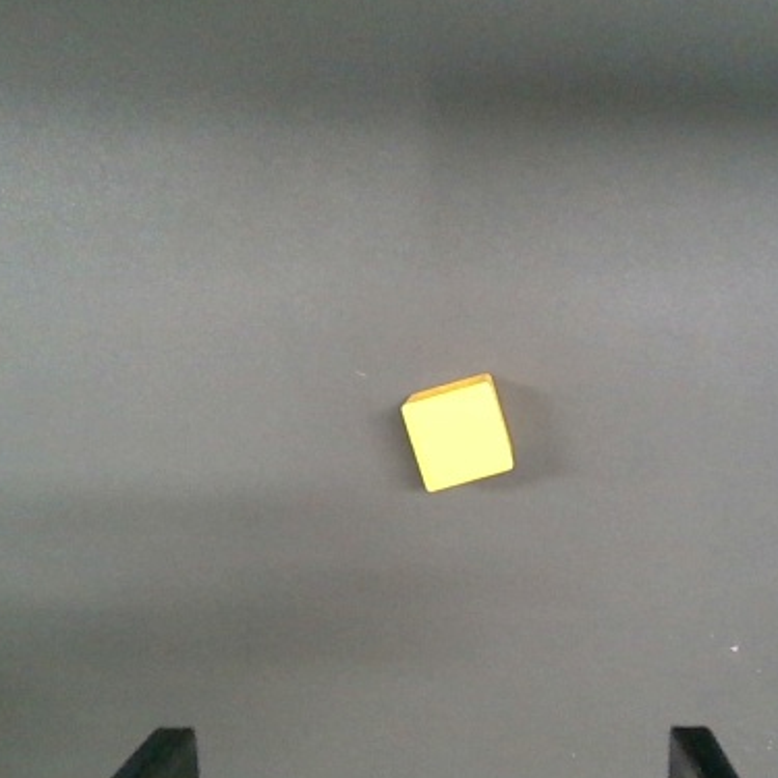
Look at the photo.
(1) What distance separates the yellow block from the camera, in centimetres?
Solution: 43.3 centimeters.
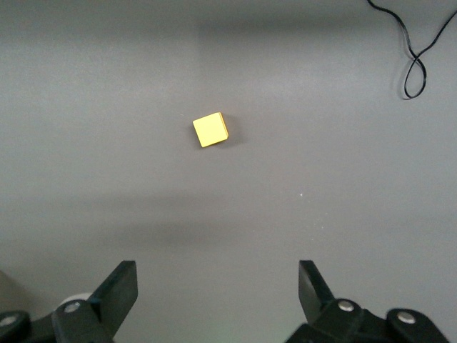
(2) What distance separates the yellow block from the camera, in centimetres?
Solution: 49.5 centimeters.
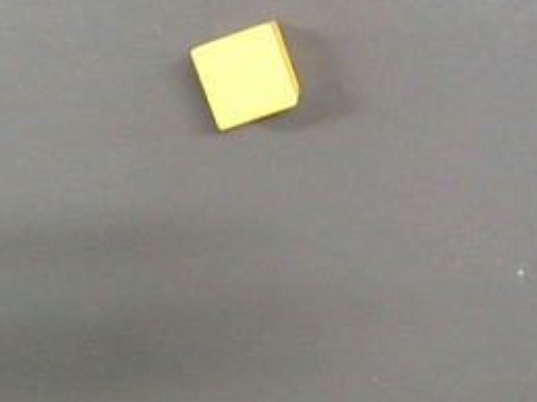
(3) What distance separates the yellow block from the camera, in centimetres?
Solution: 46.6 centimeters.
